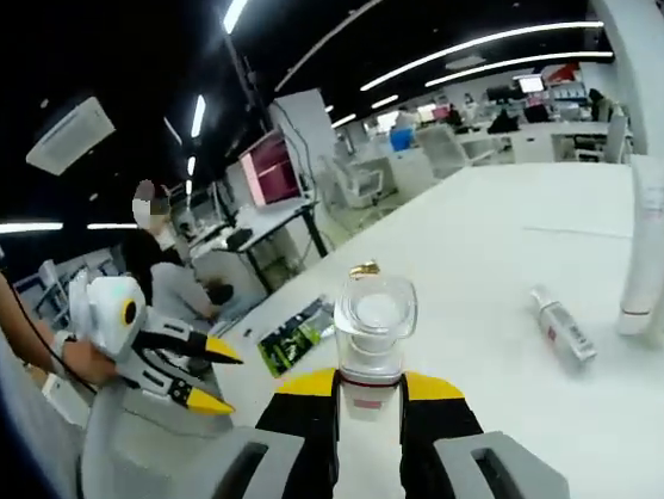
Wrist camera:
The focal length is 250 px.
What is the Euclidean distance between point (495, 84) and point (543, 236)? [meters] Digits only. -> 5.023
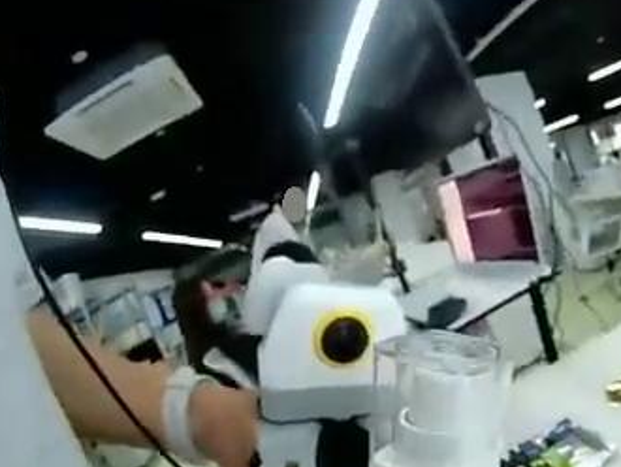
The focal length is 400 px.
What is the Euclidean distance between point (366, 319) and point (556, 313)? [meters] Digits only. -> 2.880
